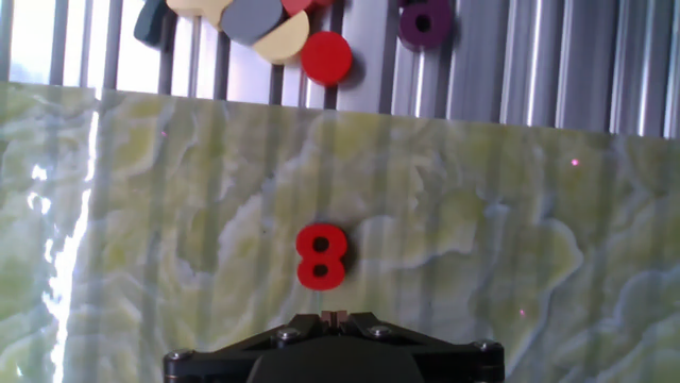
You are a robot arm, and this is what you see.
At what distance from the camera does point (420,292) appear, in mm?
Answer: Its depth is about 331 mm.
Is point (468,298) at less than 200 mm from the camera?
Answer: Nope
Is point (373,98) at less than 140 mm from the camera?
Answer: Nope
